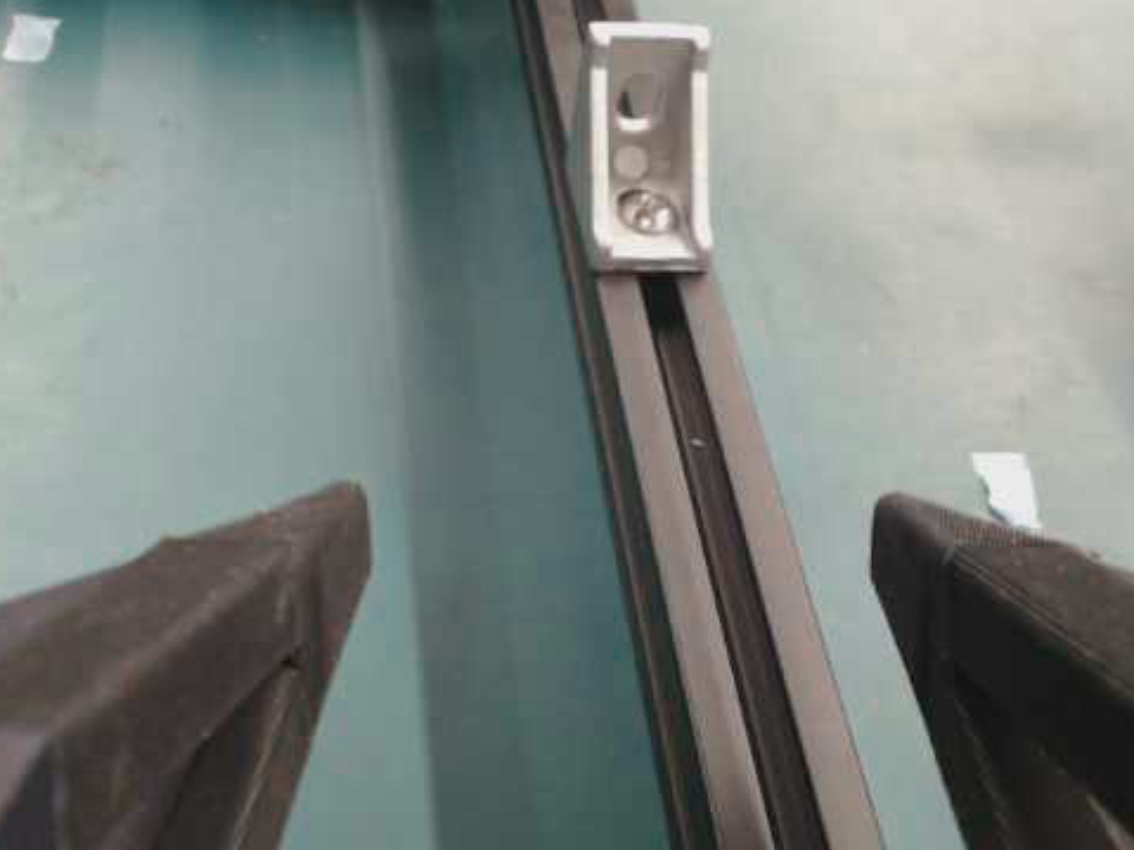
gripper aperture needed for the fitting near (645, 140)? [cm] 2.0
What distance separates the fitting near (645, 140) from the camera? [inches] 9.7
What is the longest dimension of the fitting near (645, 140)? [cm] 3.8
